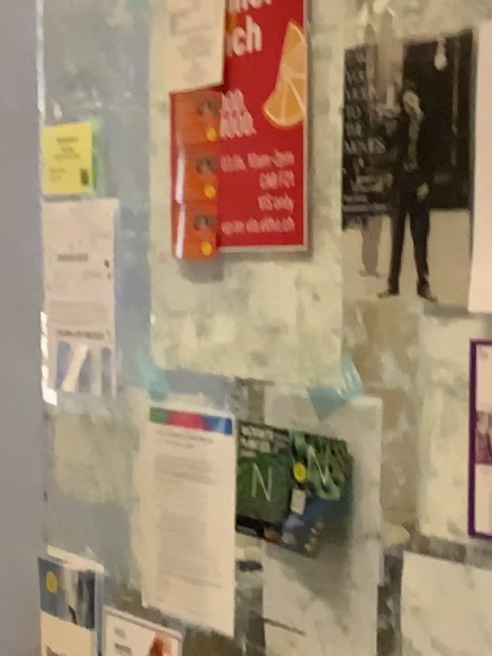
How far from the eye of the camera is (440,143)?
1.37 metres

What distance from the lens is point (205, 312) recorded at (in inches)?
69.5

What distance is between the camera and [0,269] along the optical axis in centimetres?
260

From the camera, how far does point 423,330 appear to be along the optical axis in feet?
4.59

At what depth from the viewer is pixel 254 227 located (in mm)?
1644

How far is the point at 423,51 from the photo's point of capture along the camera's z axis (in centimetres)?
139

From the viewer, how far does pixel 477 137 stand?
4.34 feet

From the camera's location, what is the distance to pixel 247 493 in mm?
1651

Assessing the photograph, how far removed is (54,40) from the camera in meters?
2.06
